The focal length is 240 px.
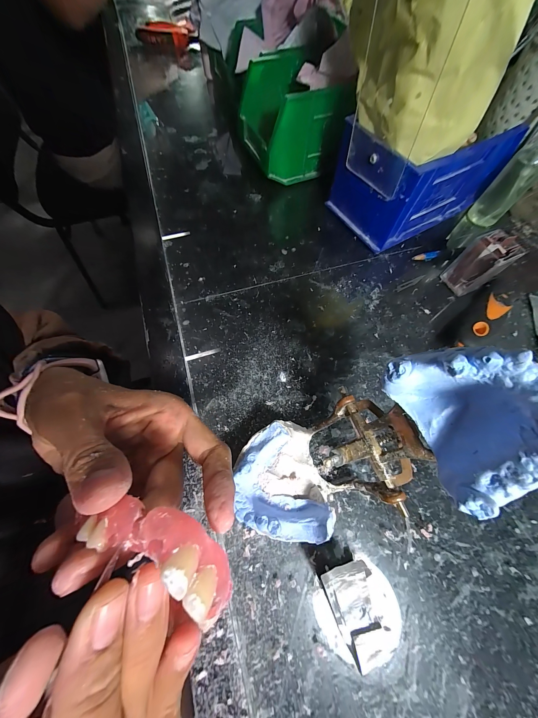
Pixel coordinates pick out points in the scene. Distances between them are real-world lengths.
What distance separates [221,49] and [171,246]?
38.3 centimetres

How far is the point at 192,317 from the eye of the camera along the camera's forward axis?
0.24 meters

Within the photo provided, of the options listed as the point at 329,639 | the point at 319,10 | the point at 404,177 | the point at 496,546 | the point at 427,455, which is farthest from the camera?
the point at 319,10

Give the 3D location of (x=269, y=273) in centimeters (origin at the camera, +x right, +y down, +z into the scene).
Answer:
(0.1, -9.6, 26.8)

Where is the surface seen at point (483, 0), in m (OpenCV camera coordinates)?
(0.123, -0.206, 0.138)

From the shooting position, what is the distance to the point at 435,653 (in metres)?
0.15

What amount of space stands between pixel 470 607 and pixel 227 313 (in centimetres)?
29.0

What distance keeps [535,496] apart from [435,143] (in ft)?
0.96

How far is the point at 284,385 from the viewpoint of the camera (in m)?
0.22

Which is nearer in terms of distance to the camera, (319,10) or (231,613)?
(231,613)

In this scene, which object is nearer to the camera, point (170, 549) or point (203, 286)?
point (170, 549)

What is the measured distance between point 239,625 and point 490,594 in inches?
6.70

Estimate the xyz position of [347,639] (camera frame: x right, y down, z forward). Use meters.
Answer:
(0.048, 0.172, 0.147)

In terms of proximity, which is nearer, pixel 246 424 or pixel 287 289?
pixel 246 424

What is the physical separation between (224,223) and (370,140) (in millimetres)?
171

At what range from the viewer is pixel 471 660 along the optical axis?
0.15 m

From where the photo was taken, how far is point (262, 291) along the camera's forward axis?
26.0 centimetres

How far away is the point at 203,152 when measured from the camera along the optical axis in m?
0.36

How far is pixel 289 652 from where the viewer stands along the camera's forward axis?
0.490 ft

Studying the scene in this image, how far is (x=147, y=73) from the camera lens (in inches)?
23.51

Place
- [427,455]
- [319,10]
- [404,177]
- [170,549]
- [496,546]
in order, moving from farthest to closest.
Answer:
[319,10], [404,177], [496,546], [427,455], [170,549]

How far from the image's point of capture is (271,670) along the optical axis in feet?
0.48

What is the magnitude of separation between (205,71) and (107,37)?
0.33m
